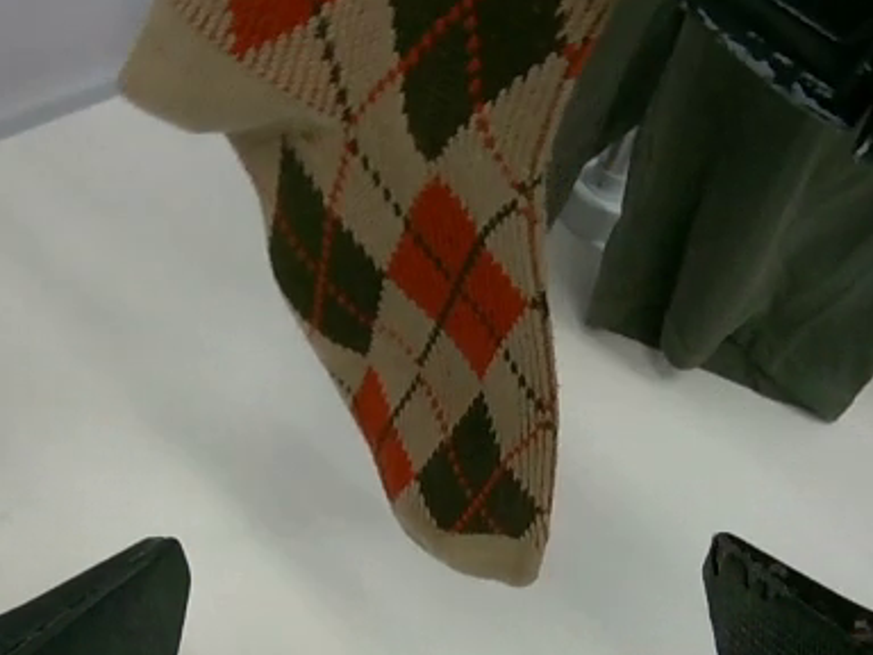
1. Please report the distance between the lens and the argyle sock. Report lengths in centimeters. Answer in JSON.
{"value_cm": 16.2}
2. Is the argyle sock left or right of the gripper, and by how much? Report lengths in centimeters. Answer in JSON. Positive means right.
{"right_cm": -1.0}
